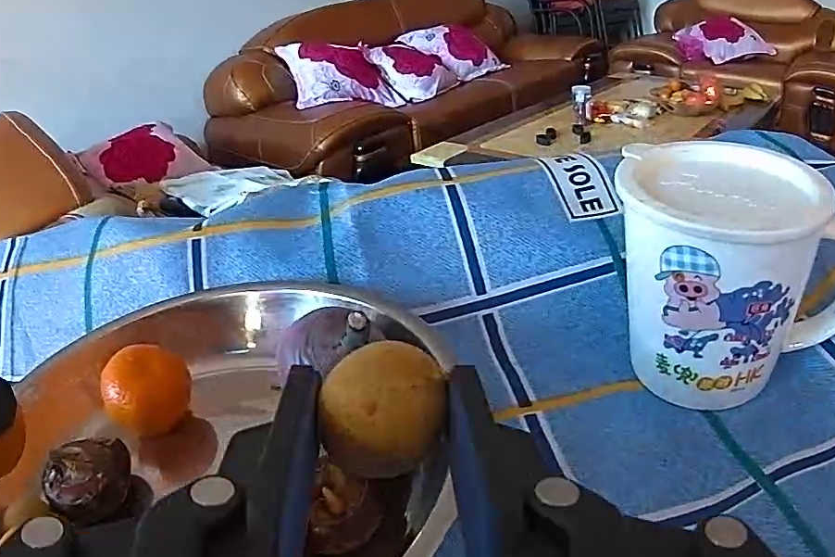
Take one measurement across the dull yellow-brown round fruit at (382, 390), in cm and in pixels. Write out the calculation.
Real span ~ 2.8 cm
Opposite edges: (382, 340), (382, 479)
Span in the image = 479 - 340 = 139 px
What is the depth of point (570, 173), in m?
0.332
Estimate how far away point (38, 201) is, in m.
1.121
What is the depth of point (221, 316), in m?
0.307
